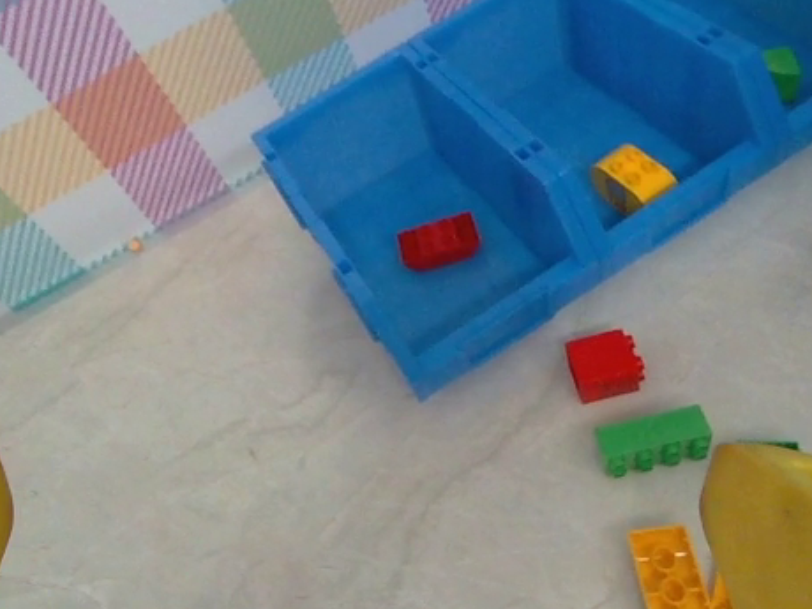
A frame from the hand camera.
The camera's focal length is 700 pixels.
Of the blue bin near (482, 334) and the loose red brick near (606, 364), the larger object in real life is the blue bin.
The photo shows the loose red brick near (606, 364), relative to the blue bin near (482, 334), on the right.
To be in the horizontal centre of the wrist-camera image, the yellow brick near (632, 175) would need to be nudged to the left.
